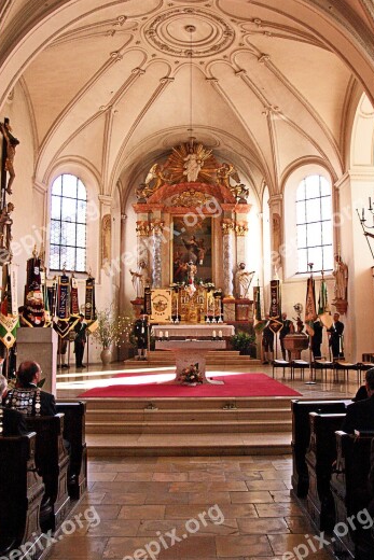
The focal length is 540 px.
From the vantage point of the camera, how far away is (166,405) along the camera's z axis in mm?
8660

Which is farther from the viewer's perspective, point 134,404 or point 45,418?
point 134,404

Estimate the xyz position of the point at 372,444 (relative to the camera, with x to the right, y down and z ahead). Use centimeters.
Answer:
(109, 97, 319)

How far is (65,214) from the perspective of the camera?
17894 mm

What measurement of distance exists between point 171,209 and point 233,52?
6.64m

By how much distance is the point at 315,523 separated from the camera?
4.34 m

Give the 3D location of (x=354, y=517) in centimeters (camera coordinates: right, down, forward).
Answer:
(111, 158, 362)

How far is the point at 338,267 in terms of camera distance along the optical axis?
15.1 metres

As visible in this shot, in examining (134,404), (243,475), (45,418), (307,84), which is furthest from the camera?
(307,84)

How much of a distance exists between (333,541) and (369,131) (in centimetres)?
1283

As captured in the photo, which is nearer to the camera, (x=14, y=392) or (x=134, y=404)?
(x=14, y=392)

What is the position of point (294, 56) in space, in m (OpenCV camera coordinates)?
(2.82, -5.85, 14.03)

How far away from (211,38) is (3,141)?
599 cm

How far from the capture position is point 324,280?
1668 cm

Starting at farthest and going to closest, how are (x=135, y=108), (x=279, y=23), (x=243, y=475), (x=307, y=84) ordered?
(x=135, y=108), (x=307, y=84), (x=279, y=23), (x=243, y=475)

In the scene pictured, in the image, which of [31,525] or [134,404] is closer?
[31,525]

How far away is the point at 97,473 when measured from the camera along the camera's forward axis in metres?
6.04

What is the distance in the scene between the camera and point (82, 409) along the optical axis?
554cm

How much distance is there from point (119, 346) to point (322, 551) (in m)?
15.2

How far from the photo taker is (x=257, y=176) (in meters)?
20.3

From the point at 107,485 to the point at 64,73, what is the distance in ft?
39.9

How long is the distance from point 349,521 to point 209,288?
1571 cm

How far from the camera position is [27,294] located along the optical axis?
1270 centimetres
